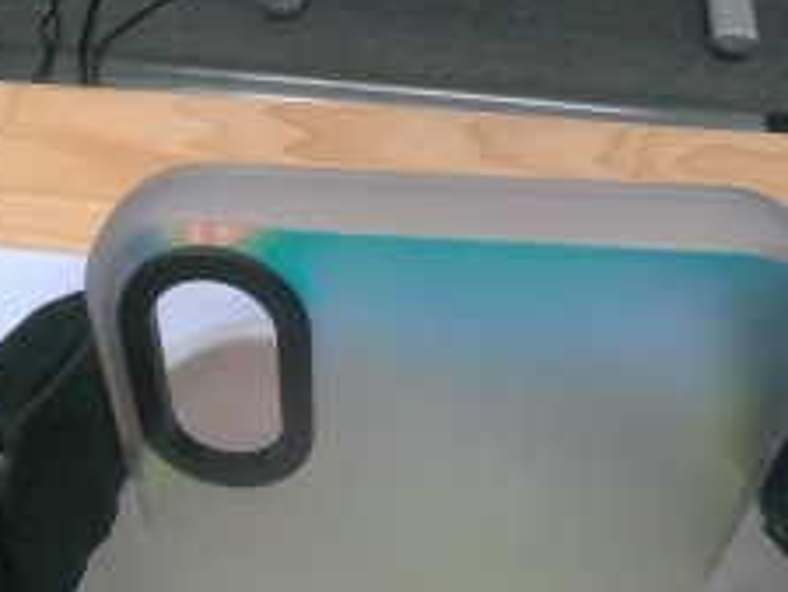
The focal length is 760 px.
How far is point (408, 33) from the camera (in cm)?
130.3
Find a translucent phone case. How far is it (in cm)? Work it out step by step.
Location: (551, 338)
Opposite edges: (124, 439), (779, 439)
Size in the image = 779 - 124 = 655 px
Actual size ≈ 6.5 cm
Depth = focal length * actual size / size in the image = 760 * 6.5 / 655 = 7.5 cm
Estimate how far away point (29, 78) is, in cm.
124.3
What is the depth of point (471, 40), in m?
1.292
